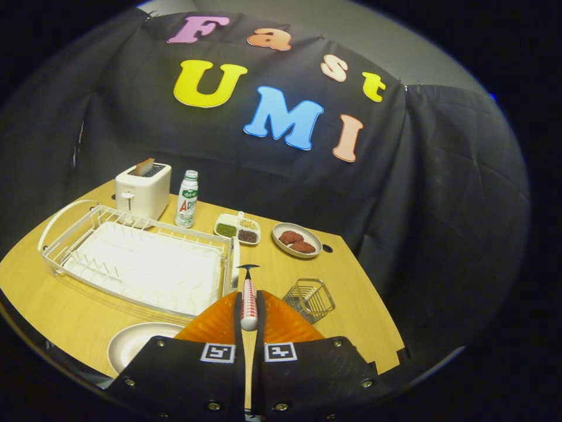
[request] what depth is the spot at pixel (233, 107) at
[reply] 748mm
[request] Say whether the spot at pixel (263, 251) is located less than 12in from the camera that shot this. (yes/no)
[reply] No
